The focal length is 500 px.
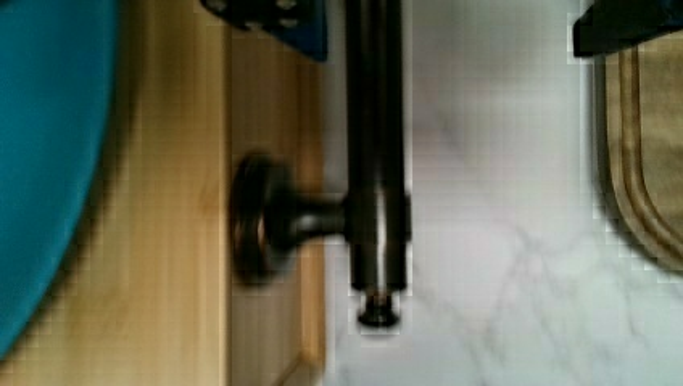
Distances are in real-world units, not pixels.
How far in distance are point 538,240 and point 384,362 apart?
0.343ft

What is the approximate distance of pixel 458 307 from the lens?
10.32 inches

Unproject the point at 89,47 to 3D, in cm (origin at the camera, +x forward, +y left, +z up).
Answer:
(13.7, 7.1, 3.8)

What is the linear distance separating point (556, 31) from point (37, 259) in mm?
245

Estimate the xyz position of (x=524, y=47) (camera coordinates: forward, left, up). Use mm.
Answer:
(257, -90, 72)

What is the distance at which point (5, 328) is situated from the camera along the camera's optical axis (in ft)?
0.441

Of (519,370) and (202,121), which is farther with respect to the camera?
(519,370)

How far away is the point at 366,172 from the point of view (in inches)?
7.08

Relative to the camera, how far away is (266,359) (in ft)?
0.663

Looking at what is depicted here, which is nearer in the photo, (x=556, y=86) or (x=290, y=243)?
(x=290, y=243)

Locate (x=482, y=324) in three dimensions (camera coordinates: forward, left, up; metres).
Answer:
(0.259, -0.069, -0.071)

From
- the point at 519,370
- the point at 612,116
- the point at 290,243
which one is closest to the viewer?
the point at 290,243

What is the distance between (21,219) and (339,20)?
0.188 m

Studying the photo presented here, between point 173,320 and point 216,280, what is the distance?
0.72 inches

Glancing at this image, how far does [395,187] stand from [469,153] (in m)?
0.097

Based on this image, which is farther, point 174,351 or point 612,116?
point 612,116

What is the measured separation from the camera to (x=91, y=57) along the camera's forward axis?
135 millimetres

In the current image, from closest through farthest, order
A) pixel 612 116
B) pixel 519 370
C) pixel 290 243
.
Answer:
pixel 290 243 → pixel 612 116 → pixel 519 370

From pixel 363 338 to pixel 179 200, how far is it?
157 millimetres

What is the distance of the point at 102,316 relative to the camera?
0.153 meters

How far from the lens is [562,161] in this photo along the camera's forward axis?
0.252 m

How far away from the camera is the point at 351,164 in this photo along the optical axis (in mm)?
184

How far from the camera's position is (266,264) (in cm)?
17.4
